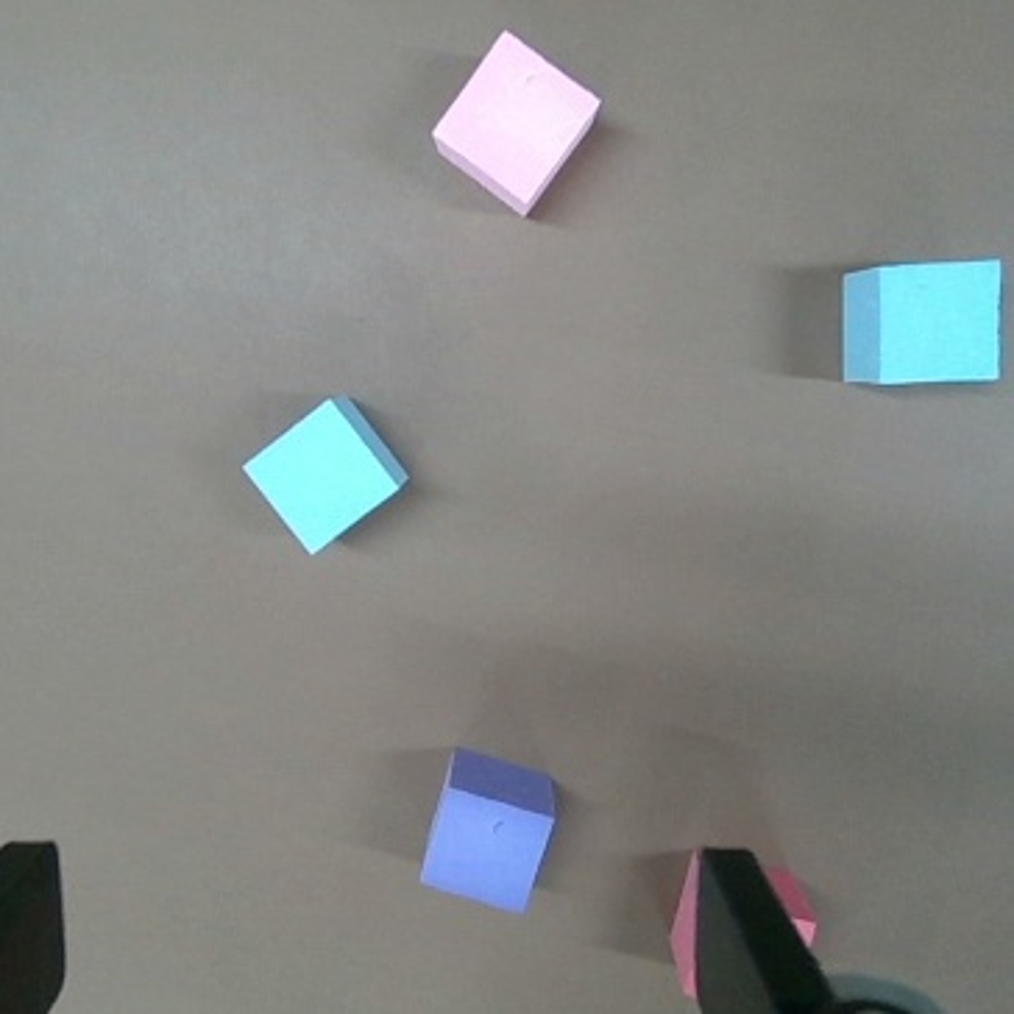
From the camera's view, the purple cube at [497, 809] is not on which side of the light blue block at [330, 469]: left or right?
1. right
2. left
2
Which side of the purple cube at [497, 809] would I tap, right or left as seen in the image, to move it farther from the light blue block at [330, 469]?
1. right
2. left
2
